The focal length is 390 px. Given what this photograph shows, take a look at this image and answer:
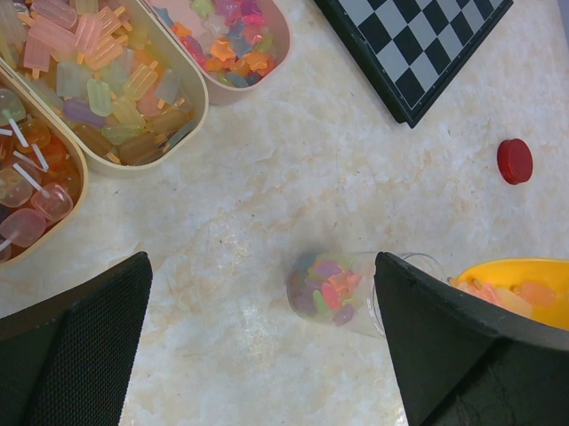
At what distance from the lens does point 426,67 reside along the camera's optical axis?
45.1cm

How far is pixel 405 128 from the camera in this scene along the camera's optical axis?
45.3 cm

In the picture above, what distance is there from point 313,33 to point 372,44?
64 mm

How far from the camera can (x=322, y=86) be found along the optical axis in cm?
39.5

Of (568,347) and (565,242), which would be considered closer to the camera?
(568,347)

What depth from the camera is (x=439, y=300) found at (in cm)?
9.9

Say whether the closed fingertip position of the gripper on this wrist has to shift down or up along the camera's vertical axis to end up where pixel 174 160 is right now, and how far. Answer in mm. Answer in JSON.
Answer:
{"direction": "up", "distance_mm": 62}

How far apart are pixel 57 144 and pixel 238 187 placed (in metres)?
0.146

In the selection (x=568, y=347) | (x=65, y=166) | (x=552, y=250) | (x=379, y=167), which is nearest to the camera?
(x=568, y=347)

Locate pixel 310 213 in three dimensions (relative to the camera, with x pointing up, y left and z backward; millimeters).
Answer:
(0, -25, -371)

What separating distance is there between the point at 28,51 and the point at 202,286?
0.671 feet

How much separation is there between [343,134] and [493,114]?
0.279 meters

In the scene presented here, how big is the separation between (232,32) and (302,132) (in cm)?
11.1

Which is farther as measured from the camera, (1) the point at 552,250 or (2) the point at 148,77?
(1) the point at 552,250

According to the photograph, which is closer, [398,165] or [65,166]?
[65,166]

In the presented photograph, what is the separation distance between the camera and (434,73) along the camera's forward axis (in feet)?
1.501

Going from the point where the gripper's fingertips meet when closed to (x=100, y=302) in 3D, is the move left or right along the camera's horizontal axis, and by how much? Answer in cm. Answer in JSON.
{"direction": "left", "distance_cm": 4.1}

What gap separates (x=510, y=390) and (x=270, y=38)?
32.5 cm

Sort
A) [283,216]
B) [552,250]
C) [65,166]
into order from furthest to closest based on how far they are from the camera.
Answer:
[552,250] → [283,216] → [65,166]

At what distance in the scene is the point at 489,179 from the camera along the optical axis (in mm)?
526

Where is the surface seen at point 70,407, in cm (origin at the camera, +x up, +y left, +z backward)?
(-4.5, 4.9, -8.4)

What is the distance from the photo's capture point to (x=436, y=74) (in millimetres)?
460

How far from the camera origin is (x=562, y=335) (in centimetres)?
7.5

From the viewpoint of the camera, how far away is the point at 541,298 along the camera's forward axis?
0.268m

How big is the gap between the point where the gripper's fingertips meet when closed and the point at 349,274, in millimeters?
171

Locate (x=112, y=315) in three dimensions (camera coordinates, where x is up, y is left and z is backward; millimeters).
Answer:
(-30, 50, -107)

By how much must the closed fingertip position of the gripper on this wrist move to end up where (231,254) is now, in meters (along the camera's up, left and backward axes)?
(-0.016, 0.037, -0.175)
